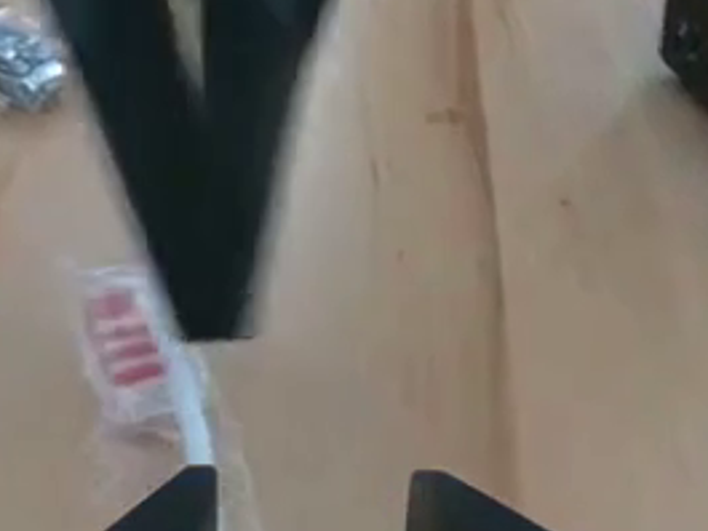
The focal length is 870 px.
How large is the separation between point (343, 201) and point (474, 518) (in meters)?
0.148

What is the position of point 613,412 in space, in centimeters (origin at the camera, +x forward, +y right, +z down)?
(18.9, 5.4, 3.2)

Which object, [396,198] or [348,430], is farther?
[396,198]

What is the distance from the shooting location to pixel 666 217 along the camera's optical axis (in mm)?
236

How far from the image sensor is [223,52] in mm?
105

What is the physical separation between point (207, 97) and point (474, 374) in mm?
107

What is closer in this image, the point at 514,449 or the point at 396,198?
the point at 514,449

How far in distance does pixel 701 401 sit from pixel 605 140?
0.297 feet

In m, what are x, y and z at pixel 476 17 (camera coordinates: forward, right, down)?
(0.300, 0.039, -0.080)

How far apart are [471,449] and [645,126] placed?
0.423ft

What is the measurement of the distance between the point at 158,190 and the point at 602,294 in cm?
13.7

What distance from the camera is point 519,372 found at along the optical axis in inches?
7.66

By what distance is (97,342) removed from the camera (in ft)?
0.618

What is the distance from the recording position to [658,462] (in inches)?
7.12

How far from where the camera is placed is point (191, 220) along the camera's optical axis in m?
0.106

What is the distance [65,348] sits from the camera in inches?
7.34

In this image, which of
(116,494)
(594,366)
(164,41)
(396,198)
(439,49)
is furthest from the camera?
(439,49)

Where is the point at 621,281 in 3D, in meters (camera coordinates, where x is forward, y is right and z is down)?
(0.217, 0.063, 0.005)

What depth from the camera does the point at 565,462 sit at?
17.8cm

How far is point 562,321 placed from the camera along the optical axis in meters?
0.206

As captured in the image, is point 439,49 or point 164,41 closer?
point 164,41

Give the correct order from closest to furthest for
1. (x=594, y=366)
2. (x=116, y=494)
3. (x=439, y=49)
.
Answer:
(x=116, y=494), (x=594, y=366), (x=439, y=49)

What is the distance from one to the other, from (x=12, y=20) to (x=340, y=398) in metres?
0.177
